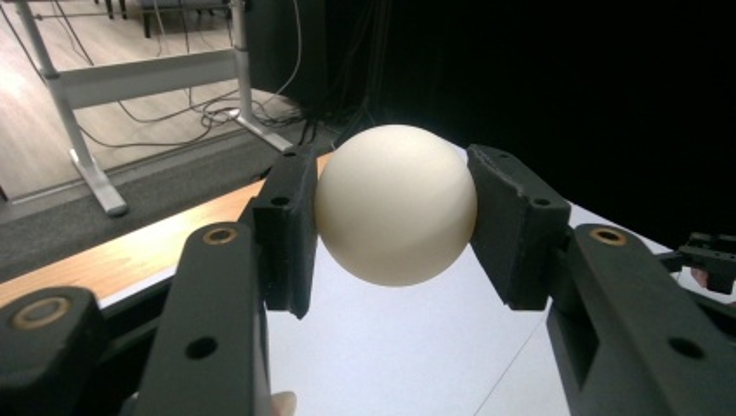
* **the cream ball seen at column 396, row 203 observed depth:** 9.7 centimetres.
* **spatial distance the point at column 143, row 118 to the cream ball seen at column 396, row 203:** 232.8 centimetres.
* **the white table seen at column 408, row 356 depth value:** 33.7 centimetres.
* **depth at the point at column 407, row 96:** 162.3 centimetres.
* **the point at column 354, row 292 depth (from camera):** 38.7 centimetres.
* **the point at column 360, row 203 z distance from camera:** 9.8 centimetres.
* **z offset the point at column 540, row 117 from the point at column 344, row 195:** 110.9 centimetres.
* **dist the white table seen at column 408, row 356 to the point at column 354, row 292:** 8.5 centimetres.
